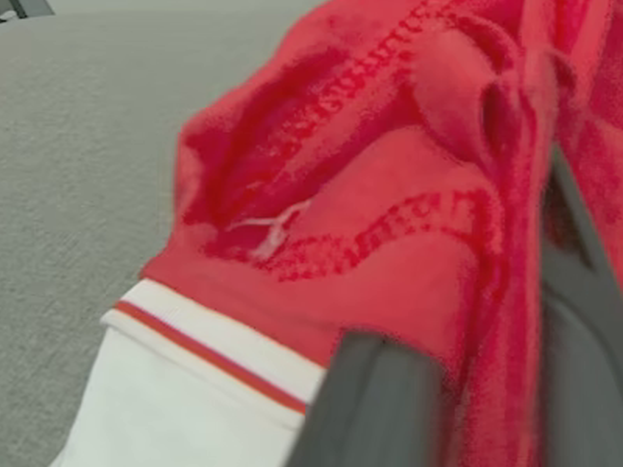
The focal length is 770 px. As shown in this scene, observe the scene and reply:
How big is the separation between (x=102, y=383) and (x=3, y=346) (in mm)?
74

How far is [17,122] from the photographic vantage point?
44.1cm

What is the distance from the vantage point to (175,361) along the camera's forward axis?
0.231 meters

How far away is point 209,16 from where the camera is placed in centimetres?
49.7

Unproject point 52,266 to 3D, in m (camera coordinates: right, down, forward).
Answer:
(-0.094, 0.010, 0.318)

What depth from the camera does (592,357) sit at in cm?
6.8

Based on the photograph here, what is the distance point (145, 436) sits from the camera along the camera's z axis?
0.725ft

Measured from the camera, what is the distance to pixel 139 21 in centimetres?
52.2

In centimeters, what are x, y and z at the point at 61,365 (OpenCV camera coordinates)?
(-7.7, 4.0, 27.5)

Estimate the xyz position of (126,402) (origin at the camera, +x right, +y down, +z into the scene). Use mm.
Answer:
(-48, 44, 229)

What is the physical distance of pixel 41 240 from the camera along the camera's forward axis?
334mm

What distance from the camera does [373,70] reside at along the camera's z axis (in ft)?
0.413

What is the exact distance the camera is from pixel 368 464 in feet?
0.216
